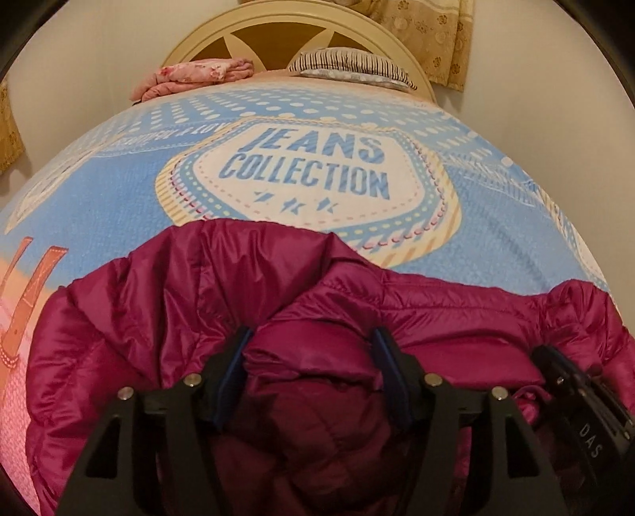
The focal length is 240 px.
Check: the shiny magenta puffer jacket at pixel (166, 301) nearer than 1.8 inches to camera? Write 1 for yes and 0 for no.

0

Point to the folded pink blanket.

(190, 77)

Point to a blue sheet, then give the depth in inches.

(118, 190), 8.1 inches

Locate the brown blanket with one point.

No brown blanket in view, so I can't say.

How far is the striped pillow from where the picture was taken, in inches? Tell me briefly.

Roughly 32.7 inches from the viewpoint.

